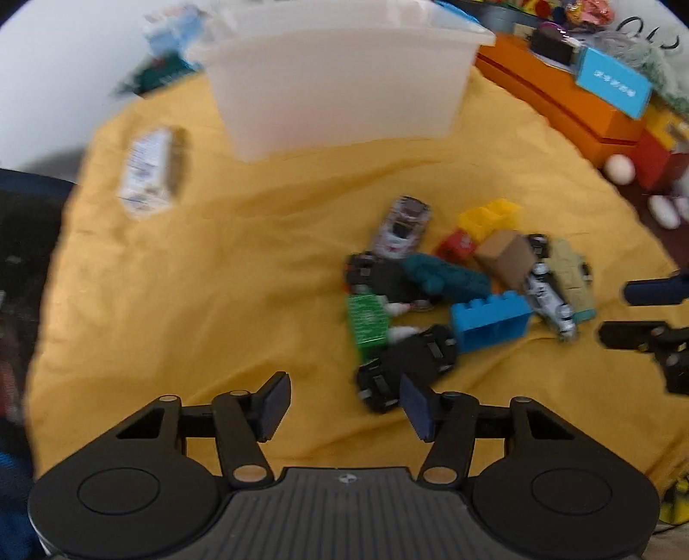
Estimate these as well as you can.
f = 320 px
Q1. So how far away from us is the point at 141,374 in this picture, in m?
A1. ~0.177 metres

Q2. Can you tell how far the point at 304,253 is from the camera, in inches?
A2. ~8.9 inches

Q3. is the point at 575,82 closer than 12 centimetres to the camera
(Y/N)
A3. N

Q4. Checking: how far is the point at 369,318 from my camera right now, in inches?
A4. ~7.2 inches

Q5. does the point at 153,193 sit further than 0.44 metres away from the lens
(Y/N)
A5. N

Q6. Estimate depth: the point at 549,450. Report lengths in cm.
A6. ~6.1 centimetres

